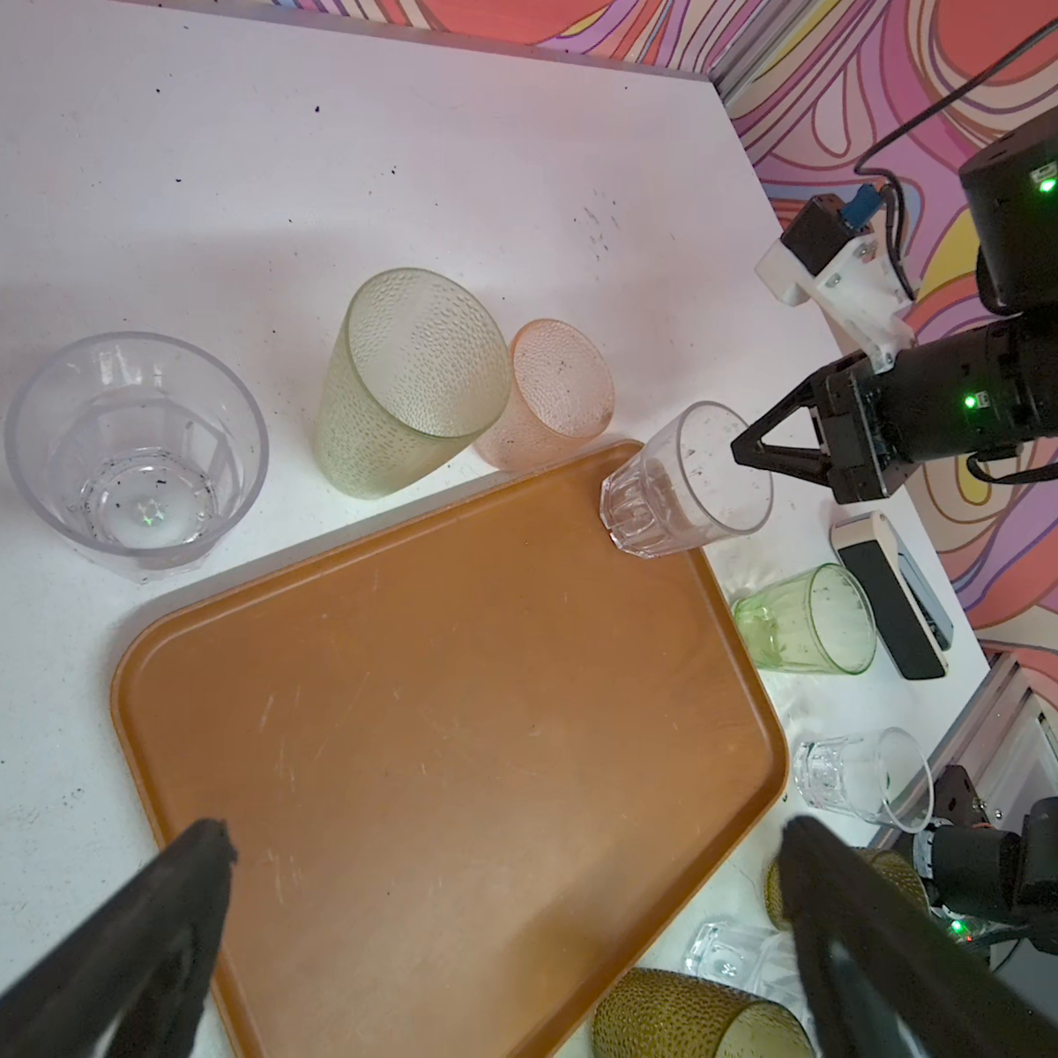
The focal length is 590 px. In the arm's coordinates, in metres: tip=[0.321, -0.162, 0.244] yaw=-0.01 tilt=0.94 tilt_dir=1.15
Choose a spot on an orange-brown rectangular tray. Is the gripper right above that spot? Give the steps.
Orange-brown rectangular tray: at (467, 718)
Spot straight below the gripper: (269, 798)
Offset right in the picture ≈ 0.103 m
Offset up in the picture ≈ 0.037 m
Picture right, in the arm's axes = (cos(yaw), sin(yaw)) = (cos(-0.01), sin(-0.01)) = (1.000, -0.010)
Picture up, in the arm's axes = (-sin(yaw), cos(yaw)) = (0.010, 1.000)
Move = offset right × picture right + offset up × picture up = 0.103 × (1.000, -0.010) + 0.037 × (0.010, 1.000) = (0.103, 0.036) m
New position = tip + move = (0.321, -0.162) + (0.103, 0.036) = (0.424, -0.126) m
Distance to move = √(0.103² + 0.036²) = 0.109 m
Lined up (within 0.02 m)? 0.109 ≥ 0.02, so no
